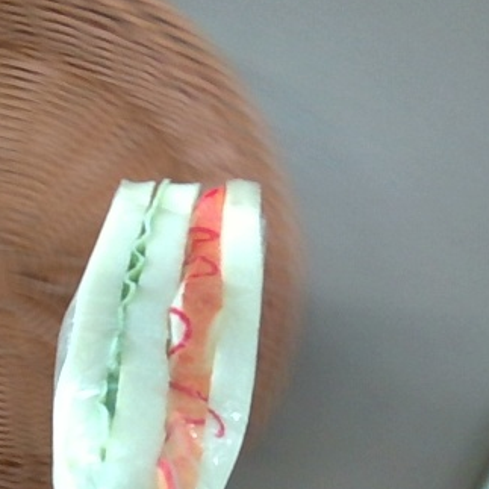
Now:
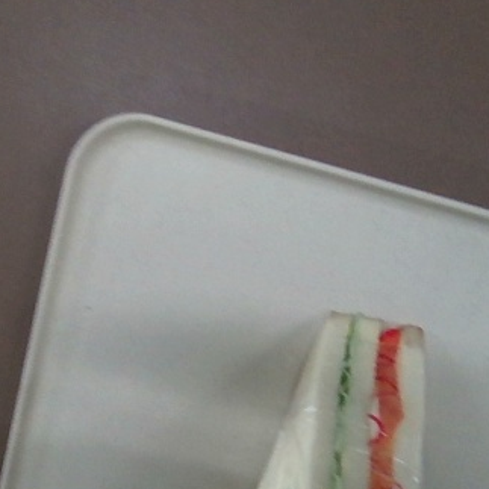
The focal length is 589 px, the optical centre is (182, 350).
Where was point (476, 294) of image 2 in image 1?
out of view
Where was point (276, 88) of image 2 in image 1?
out of view
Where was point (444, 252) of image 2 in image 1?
out of view
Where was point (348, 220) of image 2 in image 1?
out of view
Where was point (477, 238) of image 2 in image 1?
out of view
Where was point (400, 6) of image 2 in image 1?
out of view
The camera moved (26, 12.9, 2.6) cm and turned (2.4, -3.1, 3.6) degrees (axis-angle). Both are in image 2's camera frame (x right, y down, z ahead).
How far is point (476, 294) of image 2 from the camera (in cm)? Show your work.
In image 1: out of view, so can't triangulate
Depth by eye ≈ 28.5 cm
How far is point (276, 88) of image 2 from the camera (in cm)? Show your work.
In image 1: out of view, so can't triangulate
Depth by eye ≈ 27.4 cm
